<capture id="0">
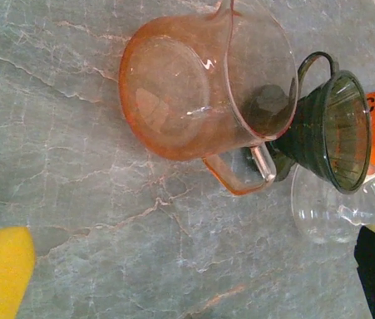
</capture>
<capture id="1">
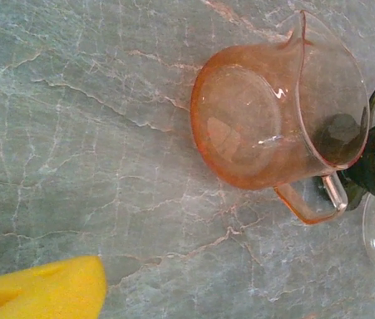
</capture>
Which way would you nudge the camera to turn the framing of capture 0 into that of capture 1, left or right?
left
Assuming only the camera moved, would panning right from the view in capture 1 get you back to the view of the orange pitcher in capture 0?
yes
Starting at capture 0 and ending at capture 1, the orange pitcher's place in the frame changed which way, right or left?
right
